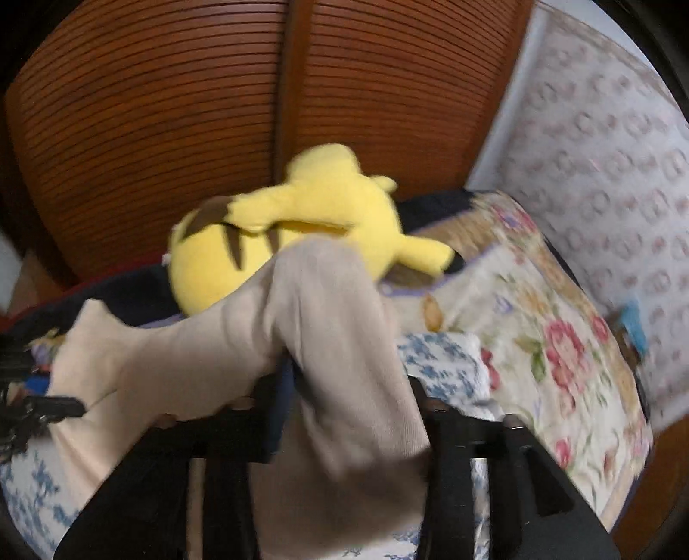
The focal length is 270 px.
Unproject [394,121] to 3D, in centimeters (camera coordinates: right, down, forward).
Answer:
(15.1, -43.3, 59.5)

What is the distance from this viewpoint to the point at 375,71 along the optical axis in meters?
0.461

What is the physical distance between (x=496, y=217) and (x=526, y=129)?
41.93 inches

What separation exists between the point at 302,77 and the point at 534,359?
2.827ft

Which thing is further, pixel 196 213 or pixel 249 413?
pixel 196 213

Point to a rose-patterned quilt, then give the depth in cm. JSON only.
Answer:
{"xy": [538, 336], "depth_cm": 58.1}

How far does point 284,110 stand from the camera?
0.470 m

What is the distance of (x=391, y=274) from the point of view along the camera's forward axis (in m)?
0.564

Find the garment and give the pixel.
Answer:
[336, 327]

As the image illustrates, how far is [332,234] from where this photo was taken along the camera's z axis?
0.394m

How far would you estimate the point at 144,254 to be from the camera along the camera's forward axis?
23.82 inches

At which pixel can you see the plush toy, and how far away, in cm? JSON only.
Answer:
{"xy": [310, 224], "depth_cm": 38.3}

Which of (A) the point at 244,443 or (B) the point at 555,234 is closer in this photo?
(A) the point at 244,443

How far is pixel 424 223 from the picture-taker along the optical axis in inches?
27.18

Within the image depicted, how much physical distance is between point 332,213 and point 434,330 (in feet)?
1.101

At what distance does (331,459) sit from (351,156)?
1.343 feet

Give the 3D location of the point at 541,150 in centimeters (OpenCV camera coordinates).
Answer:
(131.0, -86.8, 115.4)

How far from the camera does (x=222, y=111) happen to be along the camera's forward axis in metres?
0.441

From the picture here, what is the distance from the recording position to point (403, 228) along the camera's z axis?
0.651 m

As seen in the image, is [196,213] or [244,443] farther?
[196,213]
